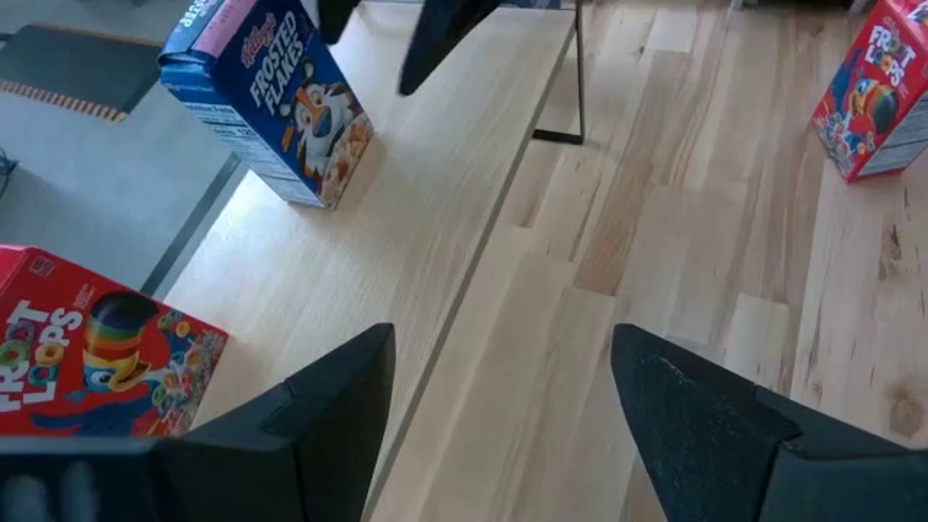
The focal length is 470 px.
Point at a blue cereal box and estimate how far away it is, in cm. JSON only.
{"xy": [250, 70], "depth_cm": 22.9}
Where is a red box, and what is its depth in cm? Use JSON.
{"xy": [108, 357], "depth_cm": 21.9}
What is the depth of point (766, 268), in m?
0.374
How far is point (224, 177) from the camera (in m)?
1.839
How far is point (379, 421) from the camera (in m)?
0.092
